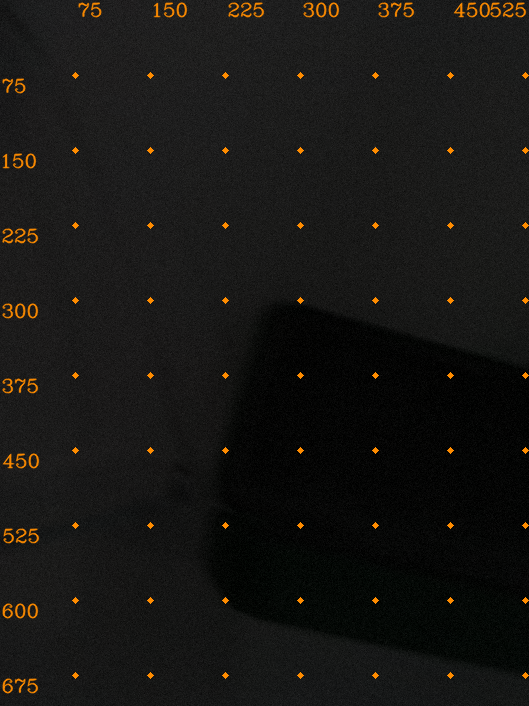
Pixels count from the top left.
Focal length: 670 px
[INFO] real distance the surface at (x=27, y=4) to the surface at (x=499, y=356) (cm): 18.9
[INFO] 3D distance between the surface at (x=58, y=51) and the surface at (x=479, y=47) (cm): 13.3
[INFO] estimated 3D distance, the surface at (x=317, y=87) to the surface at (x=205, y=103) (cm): 3.6
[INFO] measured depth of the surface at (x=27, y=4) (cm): 20.1
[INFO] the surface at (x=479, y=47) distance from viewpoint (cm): 21.7
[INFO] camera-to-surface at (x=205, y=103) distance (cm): 21.2
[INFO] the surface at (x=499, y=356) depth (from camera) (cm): 23.5
